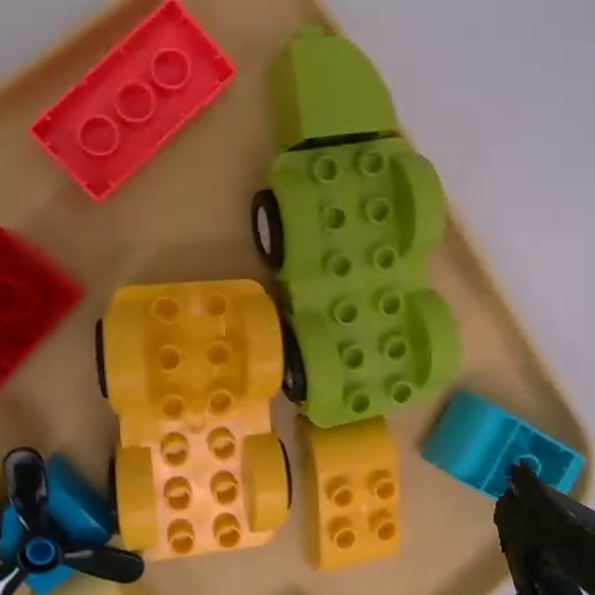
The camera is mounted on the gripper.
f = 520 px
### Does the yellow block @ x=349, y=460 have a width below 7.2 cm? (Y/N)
Y

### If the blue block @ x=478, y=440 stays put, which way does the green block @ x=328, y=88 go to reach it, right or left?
right

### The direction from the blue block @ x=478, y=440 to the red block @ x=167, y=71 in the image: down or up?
up

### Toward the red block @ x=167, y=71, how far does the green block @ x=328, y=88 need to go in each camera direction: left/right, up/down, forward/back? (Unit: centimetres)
left 5.2 cm; up 0.8 cm; forward 0.5 cm

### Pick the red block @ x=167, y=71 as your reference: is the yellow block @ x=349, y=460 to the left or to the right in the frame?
right

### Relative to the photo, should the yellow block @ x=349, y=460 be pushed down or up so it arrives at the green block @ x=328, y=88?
up

